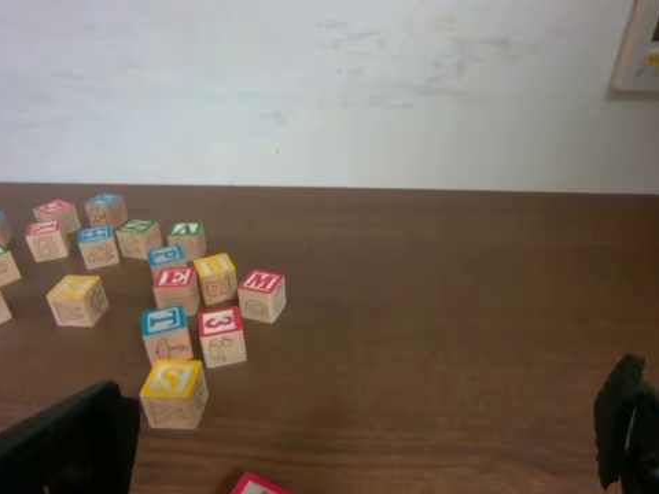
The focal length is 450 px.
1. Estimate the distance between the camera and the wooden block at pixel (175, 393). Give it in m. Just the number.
0.272
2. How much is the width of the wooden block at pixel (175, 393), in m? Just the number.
0.042
